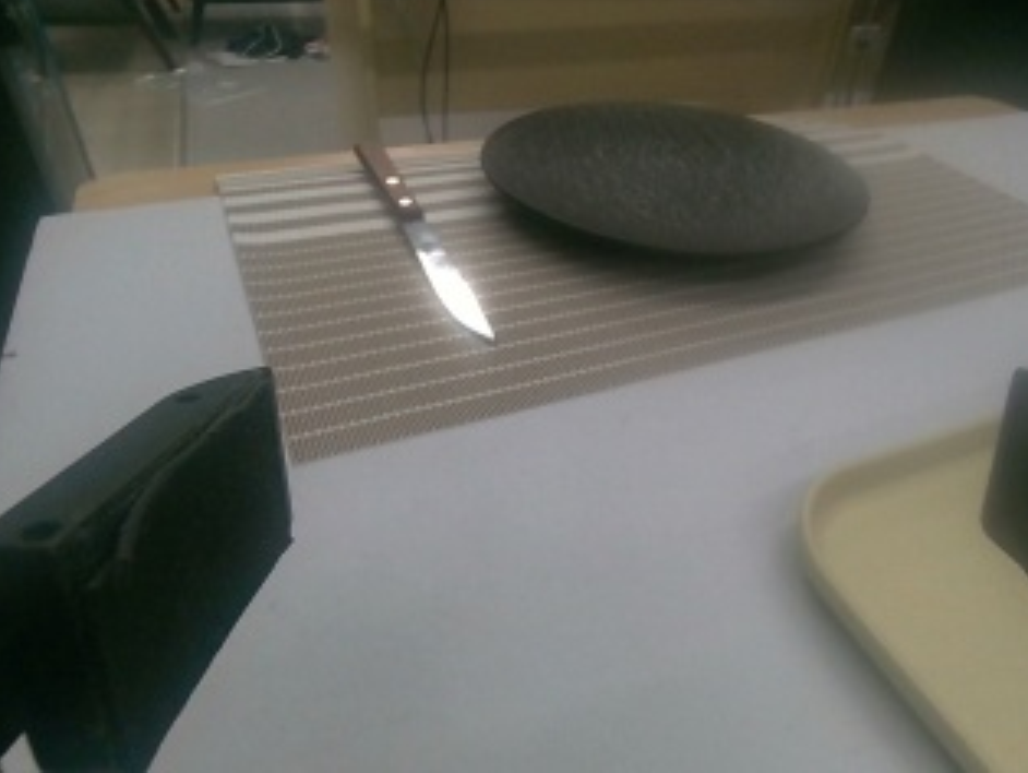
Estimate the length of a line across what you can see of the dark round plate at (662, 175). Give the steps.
Physical size ~ 20.3 cm
Edge pixels: (482, 151), (864, 206)
Apparent size = sqrt((864 - 482)**2 + (206 - 151)**2) = 386 px
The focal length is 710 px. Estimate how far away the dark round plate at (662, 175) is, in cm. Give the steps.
Distance from the camera = focal length * physical size / apparent size = 710 * 20.3 / 386 = 37.3 cm
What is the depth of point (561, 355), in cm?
27.9
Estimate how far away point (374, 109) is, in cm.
149.7
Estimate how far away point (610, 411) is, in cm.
25.4
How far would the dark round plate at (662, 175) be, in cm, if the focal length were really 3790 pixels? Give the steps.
Distance from the camera = focal length * physical size / apparent size = 3790 * 20.3 / 386 = 199.3 cm
